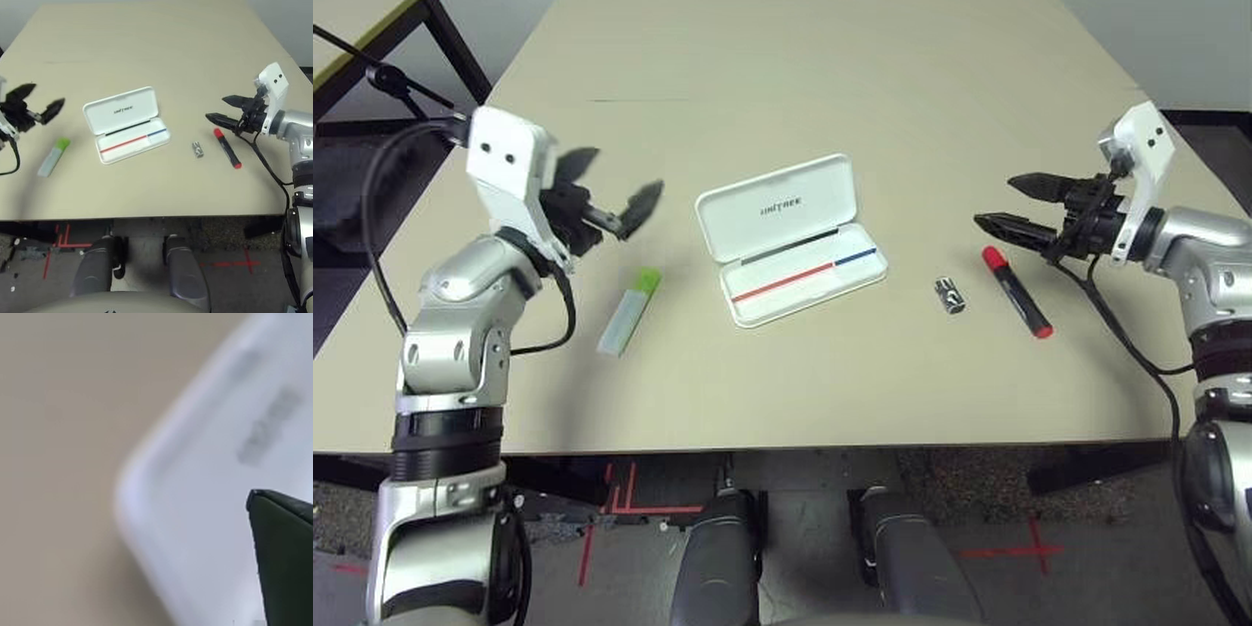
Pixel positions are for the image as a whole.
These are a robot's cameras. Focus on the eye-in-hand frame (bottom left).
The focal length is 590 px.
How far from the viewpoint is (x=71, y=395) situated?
1.126ft

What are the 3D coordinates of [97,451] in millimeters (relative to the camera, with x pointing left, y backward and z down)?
(32, -308, -9)

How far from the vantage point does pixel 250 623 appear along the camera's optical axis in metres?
0.229

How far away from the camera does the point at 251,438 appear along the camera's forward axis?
233 millimetres

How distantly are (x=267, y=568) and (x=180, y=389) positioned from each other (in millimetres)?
234

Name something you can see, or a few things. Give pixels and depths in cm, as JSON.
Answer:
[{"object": "case", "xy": [223, 493], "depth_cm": 22.0}]

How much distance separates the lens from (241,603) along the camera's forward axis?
22.9 centimetres

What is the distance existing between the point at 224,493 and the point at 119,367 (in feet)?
0.540

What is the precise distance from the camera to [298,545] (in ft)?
0.356

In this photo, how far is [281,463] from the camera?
25.3 centimetres

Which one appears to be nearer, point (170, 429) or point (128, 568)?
point (170, 429)

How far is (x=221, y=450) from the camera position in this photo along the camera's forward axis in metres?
0.218

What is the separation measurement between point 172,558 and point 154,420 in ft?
0.444

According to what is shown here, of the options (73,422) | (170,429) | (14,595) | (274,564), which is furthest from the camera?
(73,422)

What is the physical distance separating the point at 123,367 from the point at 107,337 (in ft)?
0.122

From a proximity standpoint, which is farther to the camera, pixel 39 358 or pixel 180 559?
pixel 39 358

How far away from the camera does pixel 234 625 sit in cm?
22.5

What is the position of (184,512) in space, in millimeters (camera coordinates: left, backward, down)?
(-9, -203, 15)
